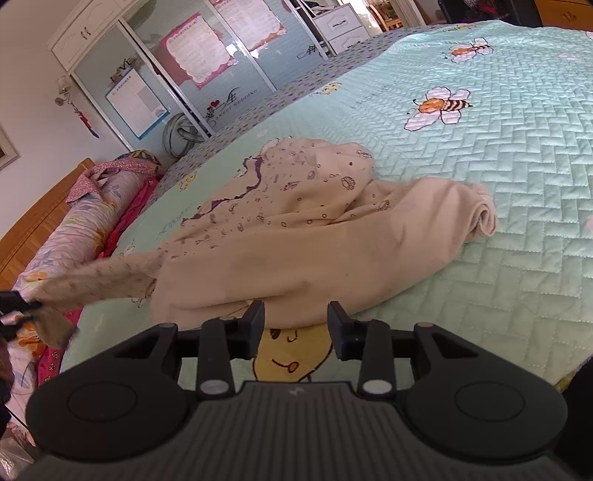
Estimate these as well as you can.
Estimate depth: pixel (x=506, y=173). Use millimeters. 186
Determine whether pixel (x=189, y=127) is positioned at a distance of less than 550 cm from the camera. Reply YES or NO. YES
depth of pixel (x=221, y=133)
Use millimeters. 1326
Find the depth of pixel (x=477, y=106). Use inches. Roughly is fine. 11
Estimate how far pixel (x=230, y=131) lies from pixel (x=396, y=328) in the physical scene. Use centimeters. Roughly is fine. 126
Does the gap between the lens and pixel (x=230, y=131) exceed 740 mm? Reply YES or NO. YES
